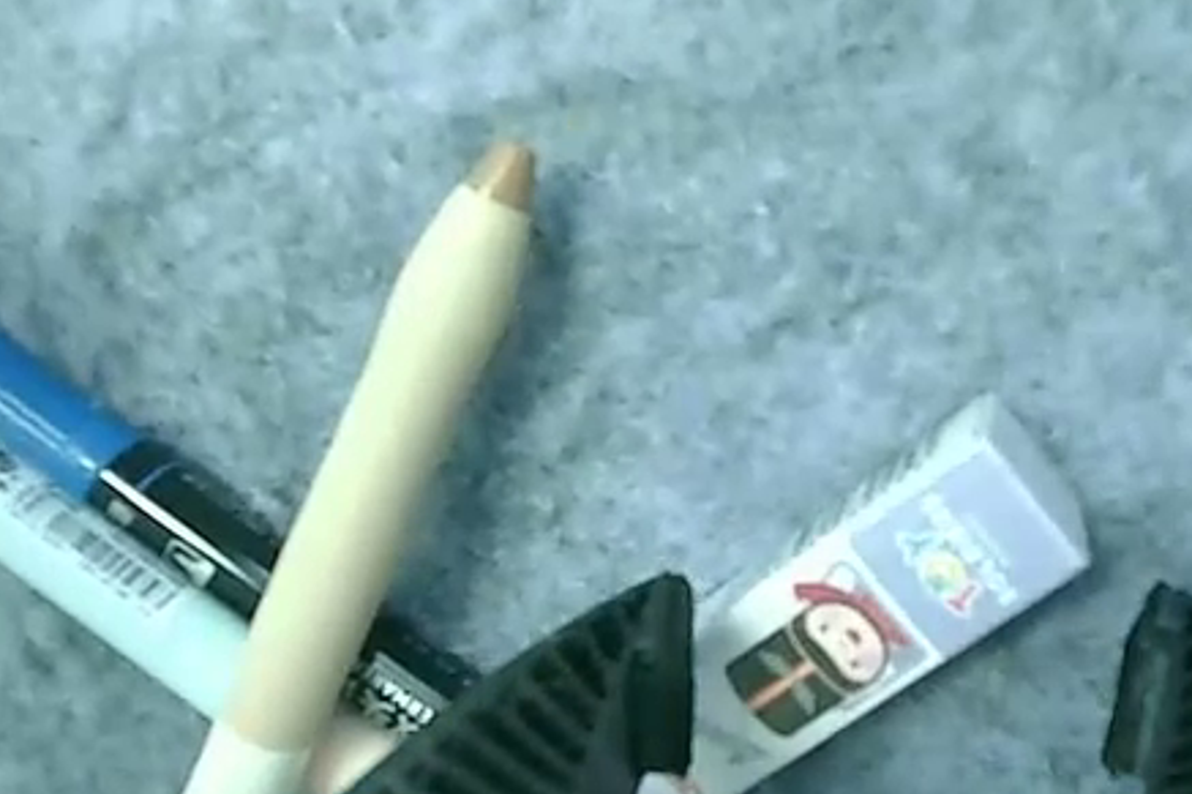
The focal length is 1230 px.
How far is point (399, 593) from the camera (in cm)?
14.3
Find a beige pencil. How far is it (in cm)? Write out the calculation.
Pixel: (454, 298)
Endpoints: (308, 492), (405, 535)
Apparent span = sqrt((405 - 308)^2 + (535 - 492)^2) = 106 px
Real span: about 1.0 cm
Distance = focal length * real span / apparent span = 1230 * 1.0 / 106 = 11.6 cm
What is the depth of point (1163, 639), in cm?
11.0
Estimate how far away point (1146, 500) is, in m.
0.123
